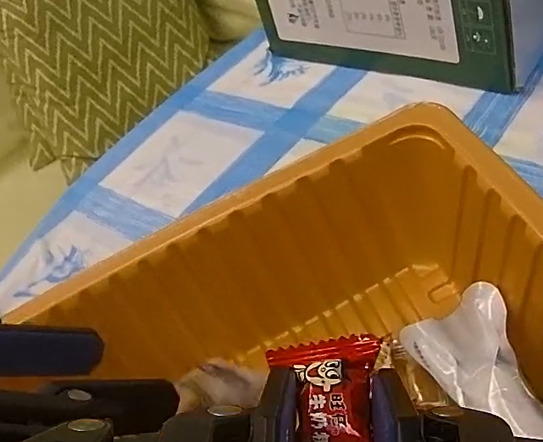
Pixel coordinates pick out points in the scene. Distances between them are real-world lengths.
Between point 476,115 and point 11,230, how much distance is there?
3.105ft

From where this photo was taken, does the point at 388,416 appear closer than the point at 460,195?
Yes

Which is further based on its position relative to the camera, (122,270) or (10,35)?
(10,35)

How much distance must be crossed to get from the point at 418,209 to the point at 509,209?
63mm

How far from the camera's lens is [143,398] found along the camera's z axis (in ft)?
0.639

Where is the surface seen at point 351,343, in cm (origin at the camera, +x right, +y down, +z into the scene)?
(1.9, 2.9, 14.8)

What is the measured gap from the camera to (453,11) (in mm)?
350

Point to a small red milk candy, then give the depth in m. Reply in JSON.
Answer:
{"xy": [331, 400], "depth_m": 0.138}

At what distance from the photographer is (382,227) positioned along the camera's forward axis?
10.98 inches

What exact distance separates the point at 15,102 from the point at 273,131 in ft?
2.952

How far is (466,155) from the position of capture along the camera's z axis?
0.236 meters

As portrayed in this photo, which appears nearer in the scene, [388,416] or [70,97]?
[388,416]

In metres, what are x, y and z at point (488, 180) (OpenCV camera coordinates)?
(0.080, -0.015, 0.225)

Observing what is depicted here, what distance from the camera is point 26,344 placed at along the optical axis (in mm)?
215

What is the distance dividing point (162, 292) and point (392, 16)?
0.760 ft

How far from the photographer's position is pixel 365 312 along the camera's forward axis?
0.282 meters

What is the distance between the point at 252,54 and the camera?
500 millimetres

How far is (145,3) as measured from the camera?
1.079 meters
